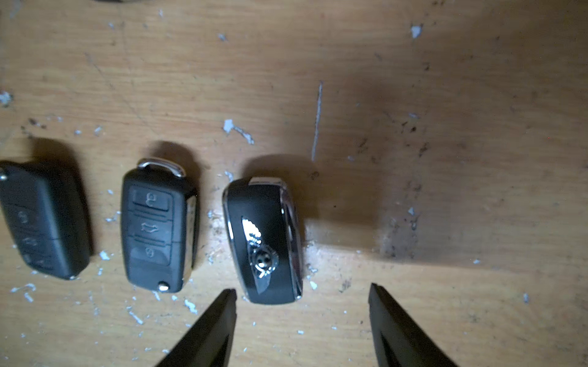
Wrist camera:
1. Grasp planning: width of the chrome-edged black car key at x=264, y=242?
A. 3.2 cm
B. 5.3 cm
A
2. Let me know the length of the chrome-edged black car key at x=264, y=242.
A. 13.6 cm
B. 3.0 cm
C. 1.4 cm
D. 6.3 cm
D
